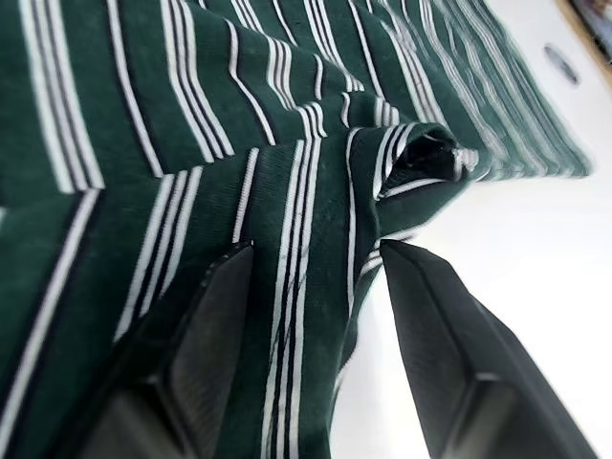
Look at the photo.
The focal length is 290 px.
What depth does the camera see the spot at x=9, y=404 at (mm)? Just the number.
73
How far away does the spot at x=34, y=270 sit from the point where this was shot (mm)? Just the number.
80
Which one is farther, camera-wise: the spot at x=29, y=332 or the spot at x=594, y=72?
spot at x=594, y=72
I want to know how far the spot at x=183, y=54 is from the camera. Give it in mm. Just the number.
114
